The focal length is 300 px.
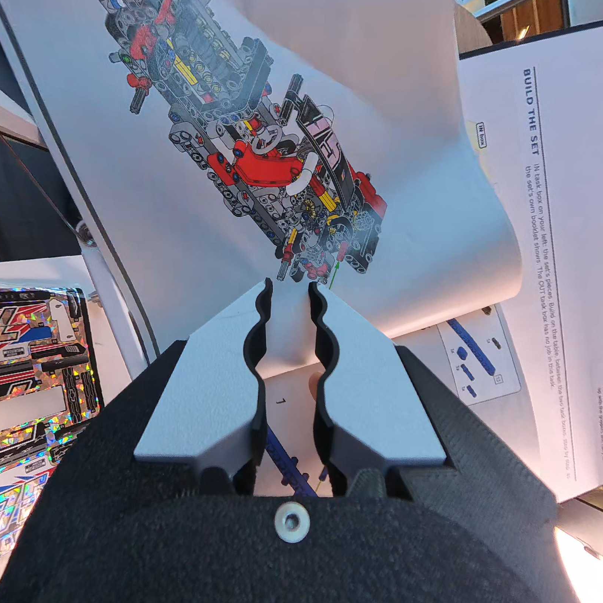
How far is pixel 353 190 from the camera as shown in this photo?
0.478 feet

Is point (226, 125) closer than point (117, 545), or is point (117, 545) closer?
point (117, 545)

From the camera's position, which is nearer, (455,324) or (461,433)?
(461,433)

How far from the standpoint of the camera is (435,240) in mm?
146

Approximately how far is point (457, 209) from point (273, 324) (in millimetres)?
104

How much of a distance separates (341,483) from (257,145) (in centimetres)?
17.4

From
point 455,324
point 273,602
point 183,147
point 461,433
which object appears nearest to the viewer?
point 273,602

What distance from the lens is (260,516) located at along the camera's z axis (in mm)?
49

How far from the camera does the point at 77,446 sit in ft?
0.203

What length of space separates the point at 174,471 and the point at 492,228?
16.2 cm

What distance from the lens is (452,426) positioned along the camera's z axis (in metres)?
0.069

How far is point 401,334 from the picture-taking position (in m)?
0.158

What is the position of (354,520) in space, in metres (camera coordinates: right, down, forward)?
(0.009, 0.036, 0.049)

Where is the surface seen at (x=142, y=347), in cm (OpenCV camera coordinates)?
(-7.9, 2.3, 14.5)

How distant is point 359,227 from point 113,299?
0.124 m

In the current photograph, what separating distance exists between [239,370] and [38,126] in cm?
13.8

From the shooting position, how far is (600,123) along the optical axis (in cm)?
17.6

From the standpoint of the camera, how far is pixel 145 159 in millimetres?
136

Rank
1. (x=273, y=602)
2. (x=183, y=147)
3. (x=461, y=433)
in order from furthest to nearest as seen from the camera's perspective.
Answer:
1. (x=183, y=147)
2. (x=461, y=433)
3. (x=273, y=602)

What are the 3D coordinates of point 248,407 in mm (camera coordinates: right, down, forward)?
(-13, 26, 72)

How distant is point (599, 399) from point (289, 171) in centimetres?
24.9

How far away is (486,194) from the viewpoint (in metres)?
0.149

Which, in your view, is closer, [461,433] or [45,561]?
[45,561]
